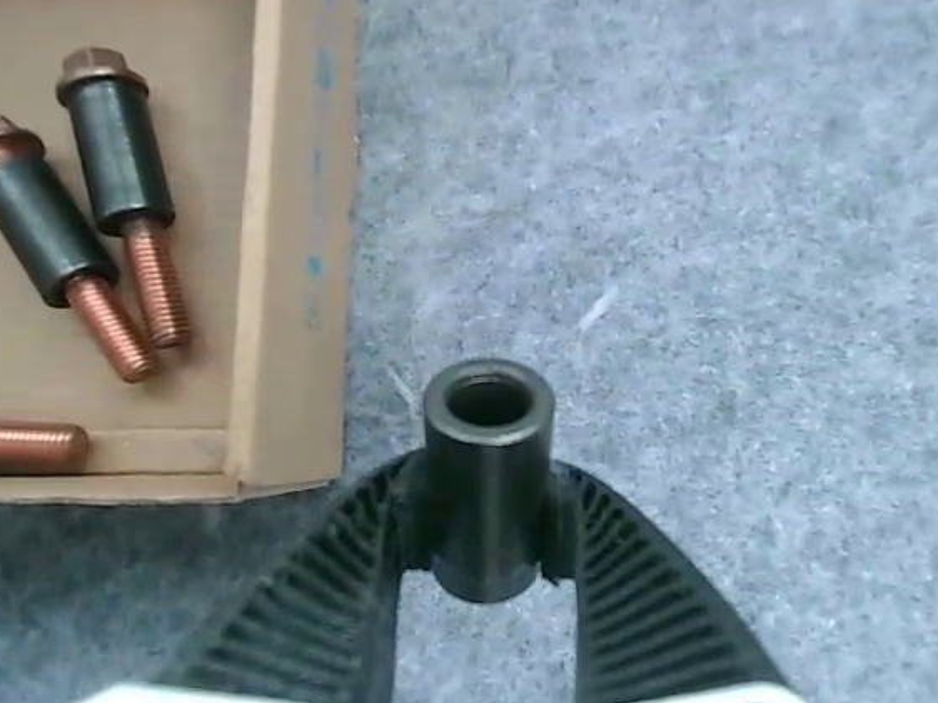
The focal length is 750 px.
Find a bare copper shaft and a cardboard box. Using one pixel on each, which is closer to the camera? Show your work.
Bare copper shaft: pixel (95, 301), depth ≈ 18.2 cm
Cardboard box: pixel (236, 25), depth ≈ 20.3 cm
Compare the depths: 18.2 < 20.3
Closer to the camera: bare copper shaft
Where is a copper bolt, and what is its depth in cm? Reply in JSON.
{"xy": [35, 446], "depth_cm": 17.8}
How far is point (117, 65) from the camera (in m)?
0.183
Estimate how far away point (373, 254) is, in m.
0.192
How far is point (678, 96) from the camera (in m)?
0.194
